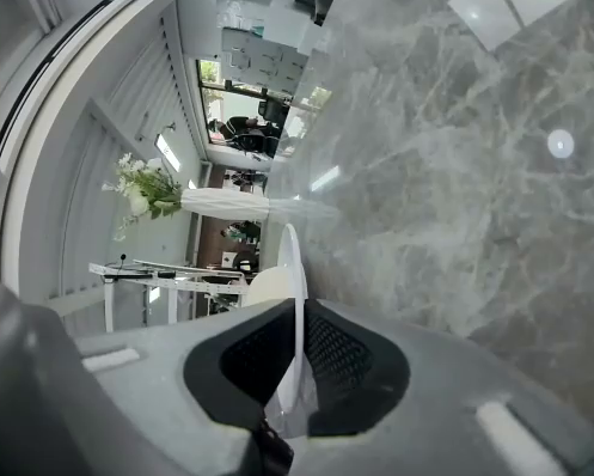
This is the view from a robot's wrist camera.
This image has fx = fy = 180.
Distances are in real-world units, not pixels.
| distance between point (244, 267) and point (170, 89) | 3592 mm |
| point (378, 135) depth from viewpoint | 84 mm |
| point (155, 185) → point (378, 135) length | 435 mm |
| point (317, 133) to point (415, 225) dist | 156 mm |
